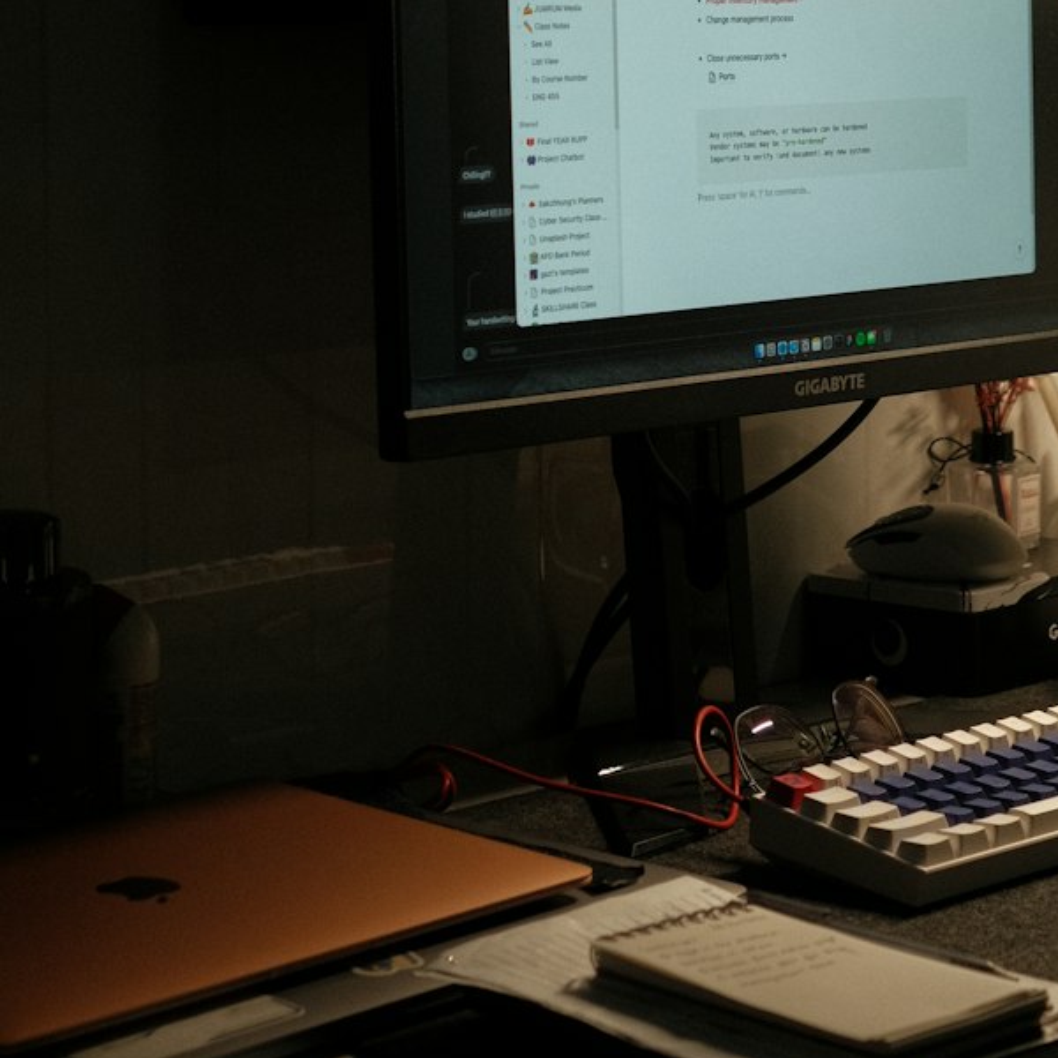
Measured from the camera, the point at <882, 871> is 2.21 m away.
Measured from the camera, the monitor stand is 2.48 m away.
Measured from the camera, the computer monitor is 2.41 m away.
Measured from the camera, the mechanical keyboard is 2.28 m away.
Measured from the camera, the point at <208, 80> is 2.39 m away.
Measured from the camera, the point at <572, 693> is 2.55 m away.
